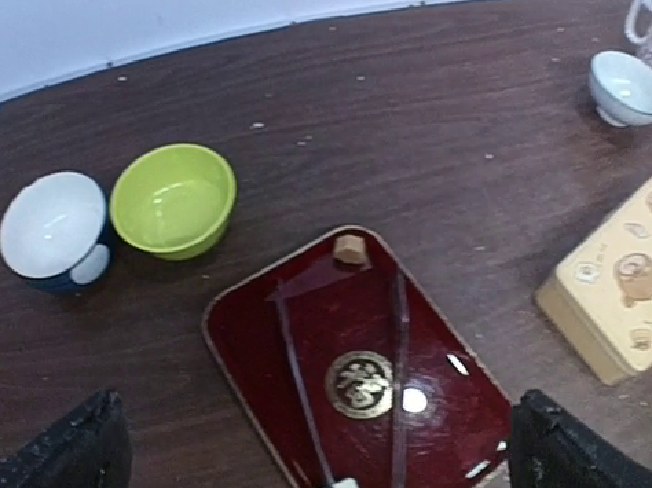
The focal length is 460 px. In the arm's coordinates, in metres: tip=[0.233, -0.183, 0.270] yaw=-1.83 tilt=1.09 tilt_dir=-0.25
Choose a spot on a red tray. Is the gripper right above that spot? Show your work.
Red tray: at (340, 307)
Going straight down, the gripper lands at: (327, 470)
Gap right in the picture ≈ 0.011 m
Gap up in the picture ≈ 0.134 m
Picture right, in the arm's axes = (cos(yaw), sin(yaw)) = (cos(-1.83), sin(-1.83)) = (-0.256, -0.967)
Picture up, in the arm's axes = (-sin(yaw), cos(yaw)) = (0.967, -0.256)
Move = gap right × picture right + gap up × picture up = 0.011 × (-0.256, -0.967) + 0.134 × (0.967, -0.256) = (0.127, -0.045) m
Goal = tip + move = (0.233, -0.183) + (0.127, -0.045) = (0.360, -0.228) m
Distance to move = √(0.127² + (-0.045)²) = 0.135 m
Lined up (within 0.02 m)? 0.135 ≥ 0.02, so no
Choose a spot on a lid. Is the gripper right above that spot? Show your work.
Lid: at (640, 275)
Going straight down, the gripper lands at: (327, 470)
Gap right in the picture ≈ 0.270 m
Gap up in the picture ≈ 0.123 m
Picture right, in the arm's axes = (cos(yaw), sin(yaw)) = (cos(-1.83), sin(-1.83)) = (-0.256, -0.967)
Picture up, in the arm's axes = (-sin(yaw), cos(yaw)) = (0.967, -0.256)
Move = gap right × picture right + gap up × picture up = 0.270 × (-0.256, -0.967) + 0.123 × (0.967, -0.256) = (0.050, -0.293) m
Goal = tip + move = (0.233, -0.183) + (0.050, -0.293) = (0.283, -0.476) m
Distance to move = √(0.050² + (-0.293)²) = 0.297 m
Lined up (within 0.02 m)? 0.297 ≥ 0.02, so no
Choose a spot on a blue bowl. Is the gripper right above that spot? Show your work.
Blue bowl: at (57, 231)
Going straight down, the gripper lands at: (327, 470)
Gap right in the picture ≈ -0.266 m
Gap up in the picture ≈ 0.196 m
Picture right, in the arm's axes = (cos(yaw), sin(yaw)) = (cos(-1.83), sin(-1.83)) = (-0.256, -0.967)
Picture up, in the arm's axes = (-sin(yaw), cos(yaw)) = (0.967, -0.256)
Move = gap right × picture right + gap up × picture up = -0.266 × (-0.256, -0.967) + 0.196 × (0.967, -0.256) = (0.258, 0.207) m
Goal = tip + move = (0.233, -0.183) + (0.258, 0.207) = (0.491, 0.024) m
Distance to move = √(0.258² + 0.207²) = 0.331 m
Lined up (within 0.02 m)? 0.331 ≥ 0.02, so no
